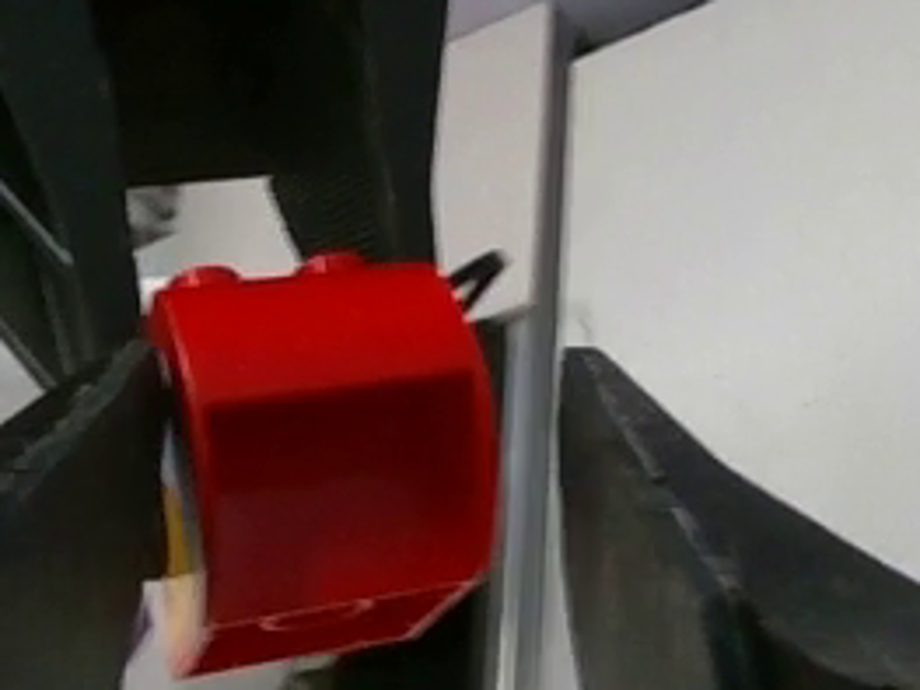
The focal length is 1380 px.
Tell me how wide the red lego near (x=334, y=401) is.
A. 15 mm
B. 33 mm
B. 33 mm

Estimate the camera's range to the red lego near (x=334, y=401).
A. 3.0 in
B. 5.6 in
B. 5.6 in

